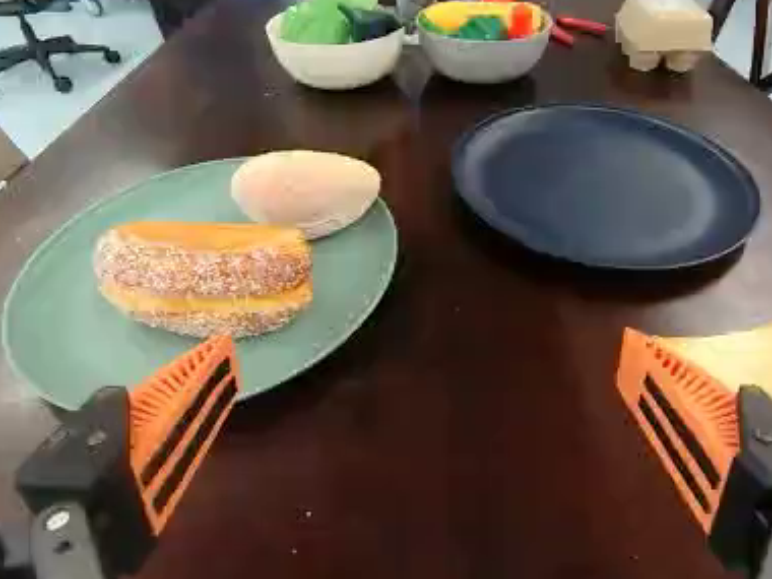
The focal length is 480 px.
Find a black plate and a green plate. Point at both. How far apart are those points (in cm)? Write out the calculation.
Black plate: at (594, 183), depth: about 42.5 cm
Green plate: at (70, 342), depth: about 29.6 cm
Difference in the image plane: about 38.4 cm
Depth difference = 42.5 - 29.6 = 12.9 cm
Straight-line distance = sqrt(difference in the image plane^2 + depth difference^2) = sqrt(38.4^2 + 12.9^2) = 40.5 cm
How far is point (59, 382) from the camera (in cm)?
26.7
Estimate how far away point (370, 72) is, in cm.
56.3
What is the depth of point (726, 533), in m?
0.12
